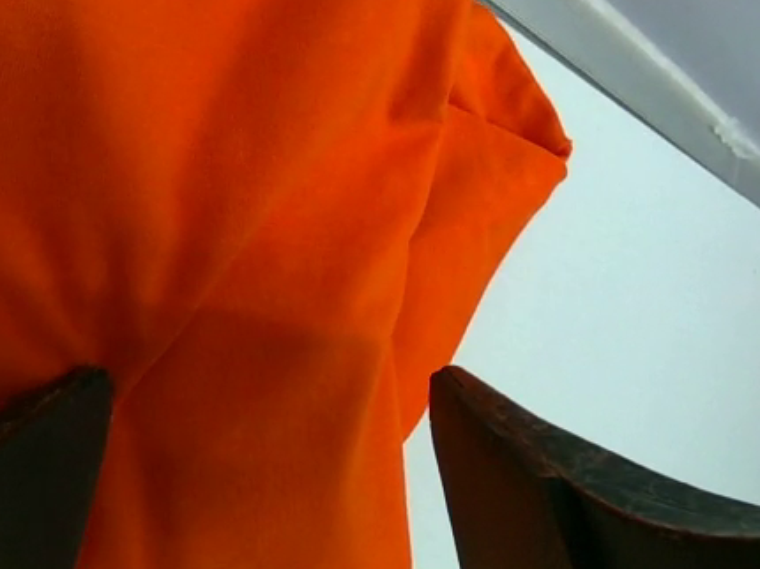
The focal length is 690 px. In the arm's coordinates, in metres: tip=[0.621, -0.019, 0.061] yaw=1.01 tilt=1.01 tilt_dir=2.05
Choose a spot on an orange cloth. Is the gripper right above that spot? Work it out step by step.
Orange cloth: pixel (182, 122)
Spot straight below the gripper: (252, 364)
Offset right in the picture ≈ -0.017 m
Offset up in the picture ≈ 0.051 m
Picture right, in the arm's axes = (cos(yaw), sin(yaw)) = (cos(1.01), sin(1.01)) = (0.532, 0.847)
Picture up, in the arm's axes = (-sin(yaw), cos(yaw)) = (-0.847, 0.532)
Move = offset right × picture right + offset up × picture up = -0.017 × (0.532, 0.847) + 0.051 × (-0.847, 0.532) = (-0.052, 0.013) m
Target = tip + move = (0.621, -0.019) + (-0.052, 0.013) = (0.569, -0.006) m
Length of the move = √((-0.052)² + 0.013²) = 0.054 m
Lined up (within 0.02 m)? 0.054 ≥ 0.02, so no
